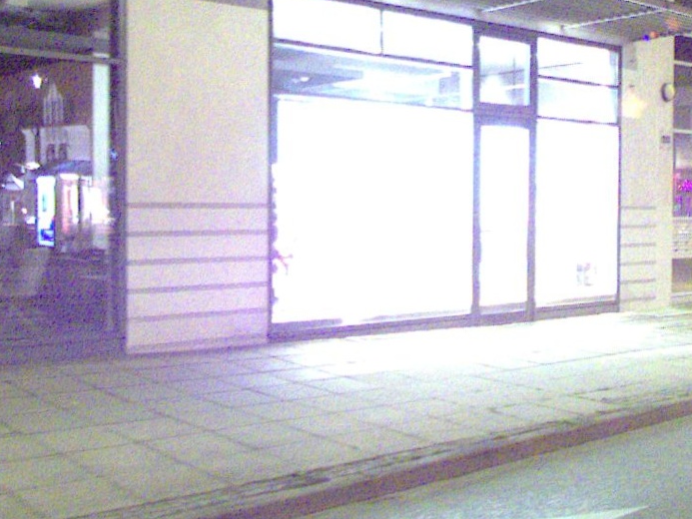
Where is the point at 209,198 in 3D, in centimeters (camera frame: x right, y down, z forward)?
(-131, -56, 936)

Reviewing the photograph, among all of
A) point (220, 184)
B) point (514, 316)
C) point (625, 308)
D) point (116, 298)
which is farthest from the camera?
point (625, 308)

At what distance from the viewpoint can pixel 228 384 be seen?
25.2 feet

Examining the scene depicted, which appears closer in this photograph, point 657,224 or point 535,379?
point 535,379

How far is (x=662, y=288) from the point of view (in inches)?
572

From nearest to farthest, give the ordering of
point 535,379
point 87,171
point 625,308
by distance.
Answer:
1. point 535,379
2. point 87,171
3. point 625,308

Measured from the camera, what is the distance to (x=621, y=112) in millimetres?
13765

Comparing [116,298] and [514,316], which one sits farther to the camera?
[514,316]

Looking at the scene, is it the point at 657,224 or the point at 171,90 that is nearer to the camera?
the point at 171,90

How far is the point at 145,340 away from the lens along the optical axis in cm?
894

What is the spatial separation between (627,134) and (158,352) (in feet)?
25.9

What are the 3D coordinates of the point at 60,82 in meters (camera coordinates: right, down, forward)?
(-3.47, -2.06, 11.78)

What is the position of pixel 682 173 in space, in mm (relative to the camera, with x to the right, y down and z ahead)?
(5837, -1457, 17561)

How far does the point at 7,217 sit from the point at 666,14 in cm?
881

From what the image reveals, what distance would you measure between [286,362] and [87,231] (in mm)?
3900

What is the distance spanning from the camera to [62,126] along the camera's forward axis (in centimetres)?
1158

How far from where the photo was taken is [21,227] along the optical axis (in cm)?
1274

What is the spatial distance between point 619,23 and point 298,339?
6221 mm

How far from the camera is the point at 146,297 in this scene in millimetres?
8951

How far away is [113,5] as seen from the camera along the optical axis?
866 cm

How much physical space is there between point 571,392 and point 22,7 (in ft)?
23.4

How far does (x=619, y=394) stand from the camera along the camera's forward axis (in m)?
7.76

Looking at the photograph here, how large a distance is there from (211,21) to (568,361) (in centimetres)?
454
